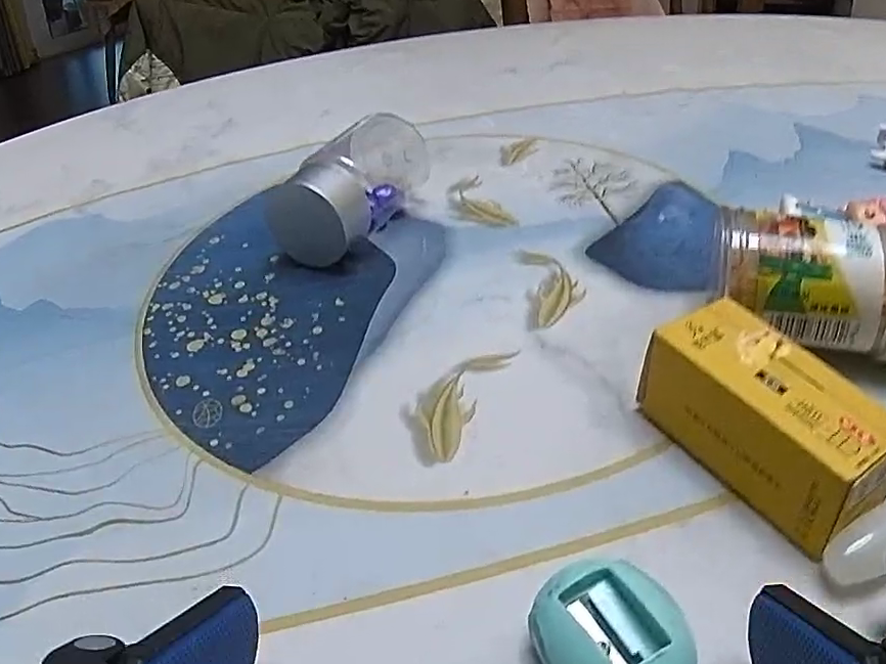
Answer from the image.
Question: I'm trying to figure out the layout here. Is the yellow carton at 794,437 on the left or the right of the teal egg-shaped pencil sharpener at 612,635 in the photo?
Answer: Right.

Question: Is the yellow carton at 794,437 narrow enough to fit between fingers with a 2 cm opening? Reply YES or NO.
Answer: NO.

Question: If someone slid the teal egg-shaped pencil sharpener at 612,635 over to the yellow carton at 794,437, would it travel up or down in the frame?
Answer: Up.

